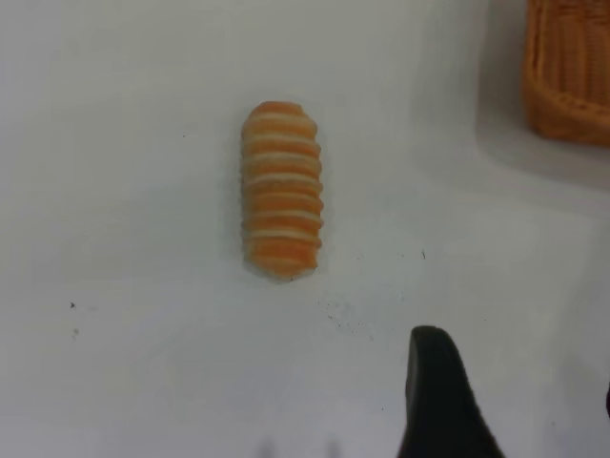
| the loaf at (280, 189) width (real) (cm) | 6 |
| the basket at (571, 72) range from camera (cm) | 51 |
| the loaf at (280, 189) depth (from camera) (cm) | 41 |
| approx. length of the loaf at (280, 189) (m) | 0.14 |
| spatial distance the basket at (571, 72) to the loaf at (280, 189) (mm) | 283 |
